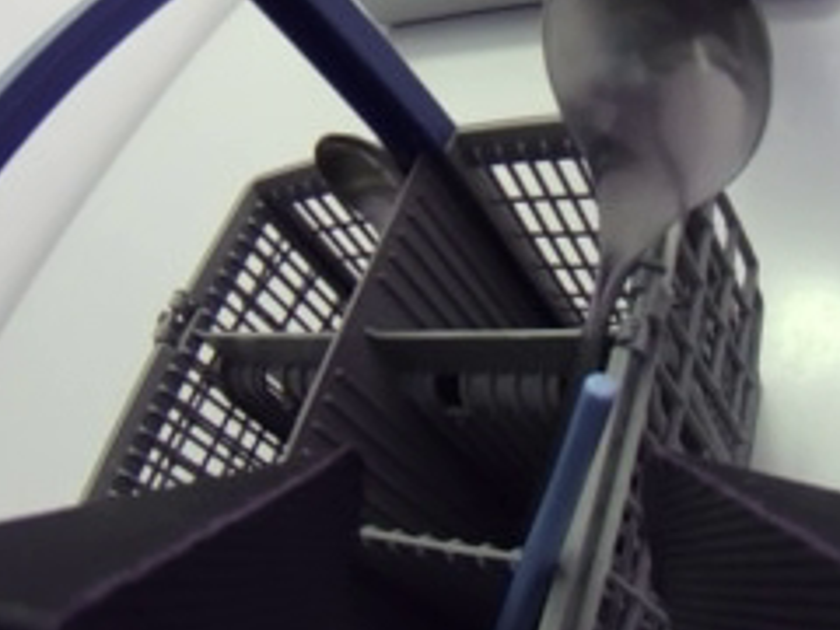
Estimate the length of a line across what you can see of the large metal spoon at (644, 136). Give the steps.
Real size: about 3.2 cm
Edge pixels: (579, 144), (763, 123)
Size in the image = sqrt((763 - 579)^2 + (144 - 123)^2) = 185 px
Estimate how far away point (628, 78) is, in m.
0.125
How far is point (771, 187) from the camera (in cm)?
31.2
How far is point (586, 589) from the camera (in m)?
0.130
